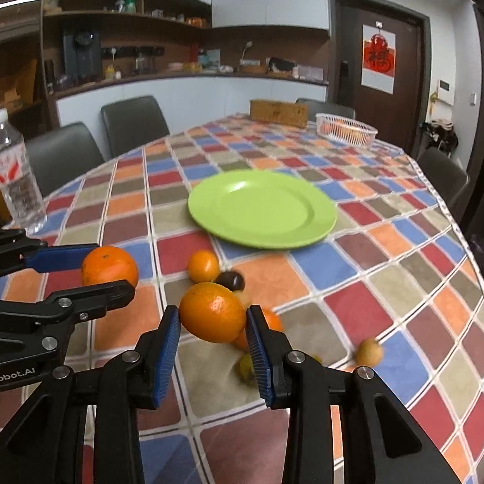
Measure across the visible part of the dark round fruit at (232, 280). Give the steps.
Real size ~ 2.7 cm
Edges: (219, 273), (244, 286)
Size in pixels = sqrt((244 - 219)**2 + (286 - 273)**2) = 28 px
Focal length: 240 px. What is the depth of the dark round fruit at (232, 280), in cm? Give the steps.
Distance from the camera = focal length * real size / size in pixels = 240 * 2.7 / 28 = 23.1 cm
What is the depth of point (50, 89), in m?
0.790
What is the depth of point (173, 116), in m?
1.377
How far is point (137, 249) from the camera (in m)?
0.291
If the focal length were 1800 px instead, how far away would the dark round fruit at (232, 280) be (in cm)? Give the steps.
Distance from the camera = focal length * real size / size in pixels = 1800 * 2.7 / 28 = 173.6 cm
